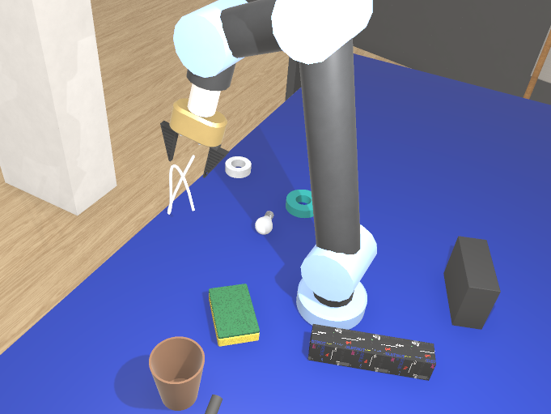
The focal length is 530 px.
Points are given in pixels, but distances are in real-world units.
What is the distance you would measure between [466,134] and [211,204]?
2.340ft

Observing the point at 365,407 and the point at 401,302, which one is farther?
the point at 401,302

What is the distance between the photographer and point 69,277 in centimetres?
211.5

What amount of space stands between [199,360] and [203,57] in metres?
0.420

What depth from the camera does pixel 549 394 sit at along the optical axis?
2.674ft

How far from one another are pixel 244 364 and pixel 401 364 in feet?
0.769

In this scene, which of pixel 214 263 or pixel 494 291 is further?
pixel 214 263

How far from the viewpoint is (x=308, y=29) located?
23.91 inches

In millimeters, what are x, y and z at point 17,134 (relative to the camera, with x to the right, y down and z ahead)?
(-1114, -314, 2267)

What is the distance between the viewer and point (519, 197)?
3.929 ft

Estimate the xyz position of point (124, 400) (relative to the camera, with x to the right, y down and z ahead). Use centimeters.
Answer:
(-21.4, 27.4, 75.1)

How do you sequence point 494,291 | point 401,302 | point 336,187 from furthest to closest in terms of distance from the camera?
point 401,302
point 494,291
point 336,187

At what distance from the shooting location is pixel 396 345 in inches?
31.82

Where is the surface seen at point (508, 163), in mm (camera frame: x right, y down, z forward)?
(560, -105, 1302)

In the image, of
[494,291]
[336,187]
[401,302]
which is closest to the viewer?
[336,187]

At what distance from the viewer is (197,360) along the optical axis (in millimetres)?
744

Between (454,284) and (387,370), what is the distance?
20.6 cm

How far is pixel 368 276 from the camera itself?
97.5 cm

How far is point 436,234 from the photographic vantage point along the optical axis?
1079mm

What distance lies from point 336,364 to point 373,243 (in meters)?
0.195

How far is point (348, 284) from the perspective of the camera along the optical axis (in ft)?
2.612

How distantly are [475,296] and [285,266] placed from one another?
324 mm
